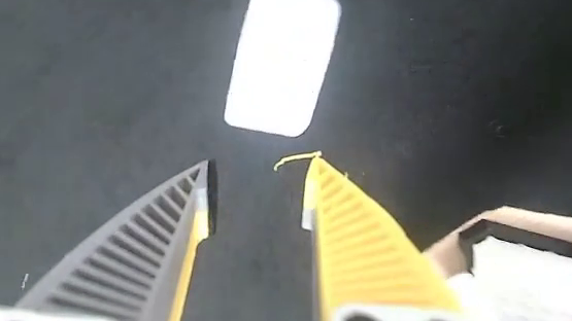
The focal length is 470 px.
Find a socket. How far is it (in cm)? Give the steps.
Position in the image: (282, 62)
Endpoints: (239, 39), (329, 60)
Apparent size = sqrt((329 - 239)^2 + (60 - 39)^2) = 92 px
Actual size: about 3.5 cm
Distance from the camera = focal length * actual size / apparent size = 470 * 3.5 / 92 = 17.9 cm
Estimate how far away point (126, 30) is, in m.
0.177
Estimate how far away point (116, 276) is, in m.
0.088
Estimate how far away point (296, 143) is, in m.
0.197
